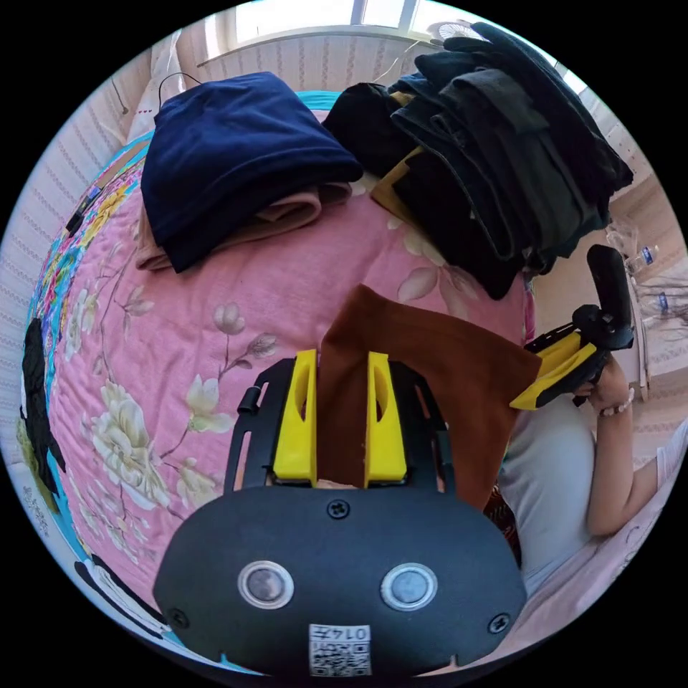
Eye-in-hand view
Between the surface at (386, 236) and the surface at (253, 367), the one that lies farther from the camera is the surface at (386, 236).
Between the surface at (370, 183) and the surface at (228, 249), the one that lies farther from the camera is the surface at (370, 183).
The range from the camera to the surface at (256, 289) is 7.2 inches.
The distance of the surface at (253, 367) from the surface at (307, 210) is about 6.8 inches.
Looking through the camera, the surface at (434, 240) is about 8.2 inches away.
